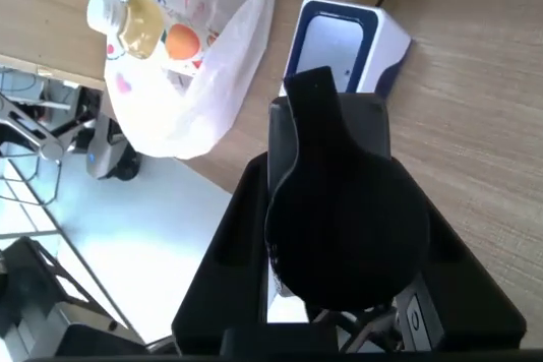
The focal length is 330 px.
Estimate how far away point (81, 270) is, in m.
2.308
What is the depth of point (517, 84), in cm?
26.5
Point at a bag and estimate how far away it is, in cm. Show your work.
Pixel: (179, 103)
Edges: (105, 79), (250, 79)
Size in the image = 250 - 105 = 145 px
True size ≈ 18.2 cm
Distance from the camera = focal length · true size / size in the image = 330 · 18.2 / 145 = 41.4 cm
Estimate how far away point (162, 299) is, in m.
1.785
